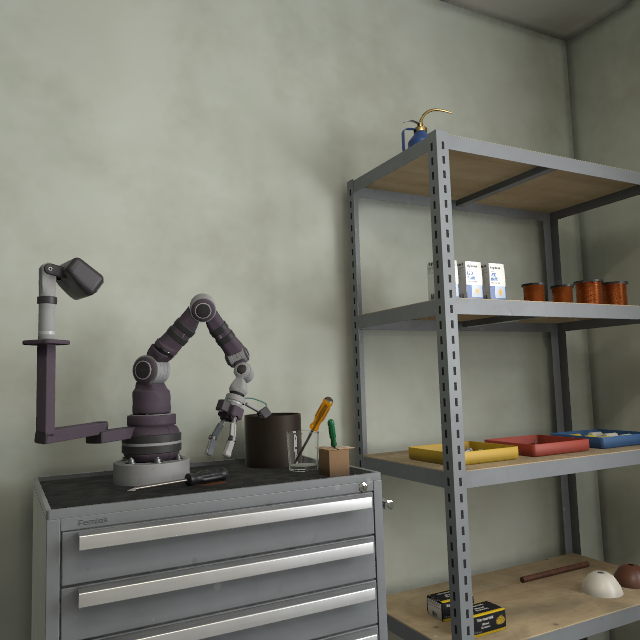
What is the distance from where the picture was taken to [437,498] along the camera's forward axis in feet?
6.612

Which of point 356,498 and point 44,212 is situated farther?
point 44,212

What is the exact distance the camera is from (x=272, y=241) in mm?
1833

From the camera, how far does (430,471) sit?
1542 mm

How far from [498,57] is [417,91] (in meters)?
0.451

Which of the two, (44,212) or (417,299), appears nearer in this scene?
(44,212)

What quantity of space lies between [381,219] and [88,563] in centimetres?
136.5

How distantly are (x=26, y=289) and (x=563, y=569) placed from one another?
182.6 cm

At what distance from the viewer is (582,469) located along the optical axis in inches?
65.59

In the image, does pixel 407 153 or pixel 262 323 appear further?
pixel 262 323

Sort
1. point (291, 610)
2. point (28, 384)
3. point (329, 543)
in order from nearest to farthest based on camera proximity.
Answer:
1. point (291, 610)
2. point (329, 543)
3. point (28, 384)

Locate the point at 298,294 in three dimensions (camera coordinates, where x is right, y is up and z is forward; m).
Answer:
(-0.065, 0.077, 1.855)

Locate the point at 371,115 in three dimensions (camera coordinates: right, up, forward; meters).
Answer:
(0.173, 0.685, 2.049)

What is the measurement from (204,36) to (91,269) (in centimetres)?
99.6

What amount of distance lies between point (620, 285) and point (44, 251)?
5.592 feet

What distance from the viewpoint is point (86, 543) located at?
103.6 centimetres

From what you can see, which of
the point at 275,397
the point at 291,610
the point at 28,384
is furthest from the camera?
the point at 275,397

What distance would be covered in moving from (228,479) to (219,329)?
342 mm

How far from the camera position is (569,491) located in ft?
7.370

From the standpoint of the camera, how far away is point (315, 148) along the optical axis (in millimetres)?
1935

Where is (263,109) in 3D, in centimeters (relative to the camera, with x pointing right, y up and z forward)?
(-17.2, 64.2, 186.4)

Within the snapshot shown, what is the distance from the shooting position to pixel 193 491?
1.244 m

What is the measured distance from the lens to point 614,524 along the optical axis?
2306mm
